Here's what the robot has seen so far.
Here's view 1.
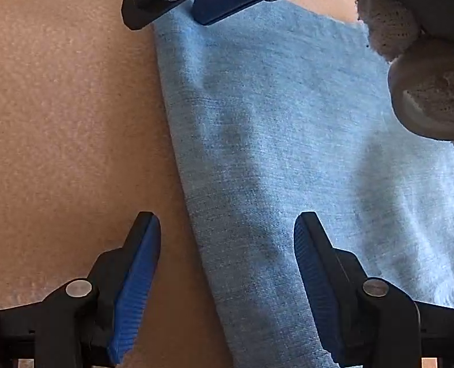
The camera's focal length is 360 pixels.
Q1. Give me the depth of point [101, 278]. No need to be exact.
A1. Roughly 0.09 m.

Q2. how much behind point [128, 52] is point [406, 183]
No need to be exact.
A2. Roughly 0.05 m.

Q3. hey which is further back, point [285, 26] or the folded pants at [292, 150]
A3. Point [285, 26].

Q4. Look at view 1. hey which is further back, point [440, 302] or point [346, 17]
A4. Point [346, 17].

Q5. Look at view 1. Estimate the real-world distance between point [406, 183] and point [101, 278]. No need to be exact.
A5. Roughly 0.19 m.

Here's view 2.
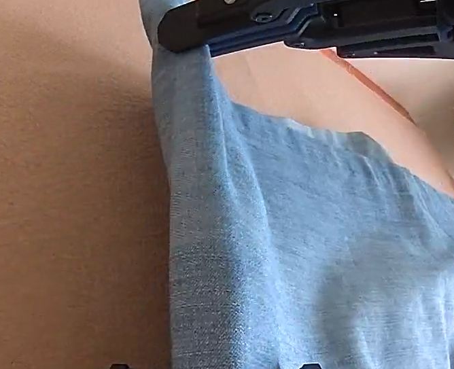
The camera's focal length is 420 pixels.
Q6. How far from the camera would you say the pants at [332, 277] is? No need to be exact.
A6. Roughly 0.21 m.

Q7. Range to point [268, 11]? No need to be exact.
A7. Roughly 0.13 m.

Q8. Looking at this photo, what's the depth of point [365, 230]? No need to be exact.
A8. Roughly 0.26 m.

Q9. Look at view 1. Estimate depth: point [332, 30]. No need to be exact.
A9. Roughly 0.25 m.

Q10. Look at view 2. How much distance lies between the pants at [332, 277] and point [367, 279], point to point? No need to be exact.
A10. Roughly 0.03 m.

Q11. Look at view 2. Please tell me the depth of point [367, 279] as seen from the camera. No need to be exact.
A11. Roughly 0.22 m.

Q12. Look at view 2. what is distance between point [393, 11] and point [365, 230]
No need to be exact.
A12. Roughly 0.16 m.

